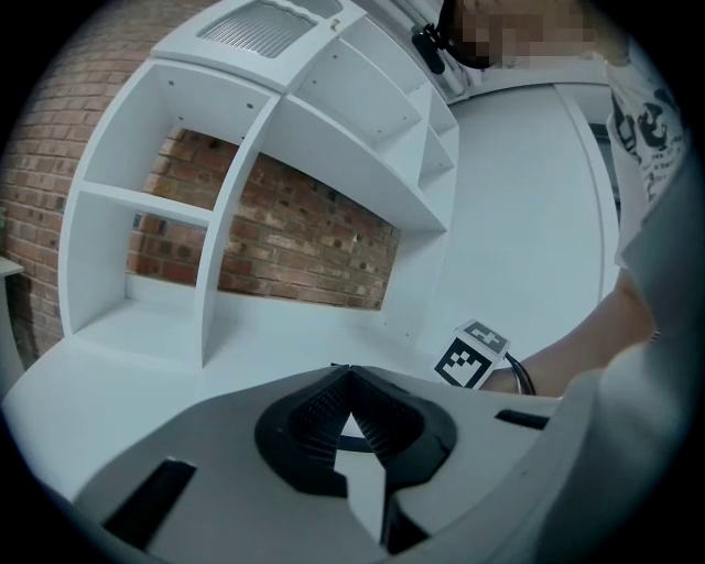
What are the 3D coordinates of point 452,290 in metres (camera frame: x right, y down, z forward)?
(0.392, 0.033, 0.600)

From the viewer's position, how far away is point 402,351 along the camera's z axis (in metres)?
0.571

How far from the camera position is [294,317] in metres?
0.542

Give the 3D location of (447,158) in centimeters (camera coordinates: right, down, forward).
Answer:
(41.5, -54.0, 56.9)

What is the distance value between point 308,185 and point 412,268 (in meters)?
0.561

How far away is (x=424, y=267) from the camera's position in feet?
2.284

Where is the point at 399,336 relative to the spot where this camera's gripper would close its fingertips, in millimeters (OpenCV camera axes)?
(207, 199, 622)

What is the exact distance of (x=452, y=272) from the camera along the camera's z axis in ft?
1.993

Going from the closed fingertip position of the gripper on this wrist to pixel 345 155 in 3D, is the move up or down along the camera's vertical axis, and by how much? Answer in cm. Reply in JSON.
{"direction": "up", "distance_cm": 36.9}

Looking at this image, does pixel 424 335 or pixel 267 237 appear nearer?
pixel 267 237

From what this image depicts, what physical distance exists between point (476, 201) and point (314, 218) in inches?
26.24

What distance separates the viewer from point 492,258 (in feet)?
1.679

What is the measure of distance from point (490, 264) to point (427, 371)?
44.8 centimetres

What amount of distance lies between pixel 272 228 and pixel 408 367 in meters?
0.631

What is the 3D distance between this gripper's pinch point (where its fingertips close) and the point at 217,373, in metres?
0.281

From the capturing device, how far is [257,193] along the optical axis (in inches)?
18.36

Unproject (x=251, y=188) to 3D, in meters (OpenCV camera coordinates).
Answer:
(-0.327, -0.302, 0.452)

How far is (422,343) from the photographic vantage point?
0.651 meters

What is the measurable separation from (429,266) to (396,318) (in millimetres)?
287

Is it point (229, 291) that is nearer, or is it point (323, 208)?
point (229, 291)

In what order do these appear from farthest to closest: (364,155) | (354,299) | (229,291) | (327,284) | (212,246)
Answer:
(354,299)
(327,284)
(229,291)
(364,155)
(212,246)

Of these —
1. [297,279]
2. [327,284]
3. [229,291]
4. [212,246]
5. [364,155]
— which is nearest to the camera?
[212,246]

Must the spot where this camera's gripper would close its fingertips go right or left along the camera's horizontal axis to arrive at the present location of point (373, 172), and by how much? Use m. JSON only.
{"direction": "right", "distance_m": 0.050}

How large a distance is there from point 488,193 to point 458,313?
50.9 cm

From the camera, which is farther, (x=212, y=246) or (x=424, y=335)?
(x=424, y=335)

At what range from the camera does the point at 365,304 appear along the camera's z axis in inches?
34.47

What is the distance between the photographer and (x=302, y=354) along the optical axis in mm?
386
